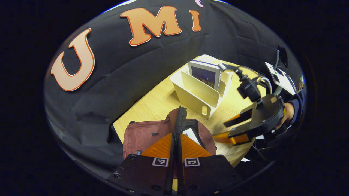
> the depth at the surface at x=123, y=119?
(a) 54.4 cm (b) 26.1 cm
a
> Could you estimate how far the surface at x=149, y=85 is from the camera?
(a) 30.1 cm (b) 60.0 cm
b
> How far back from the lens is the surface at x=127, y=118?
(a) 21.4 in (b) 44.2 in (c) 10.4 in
a
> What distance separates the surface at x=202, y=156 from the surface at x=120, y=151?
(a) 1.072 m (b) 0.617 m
b
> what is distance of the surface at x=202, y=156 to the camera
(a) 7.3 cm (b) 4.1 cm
a
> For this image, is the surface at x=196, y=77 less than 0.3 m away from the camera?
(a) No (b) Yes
a
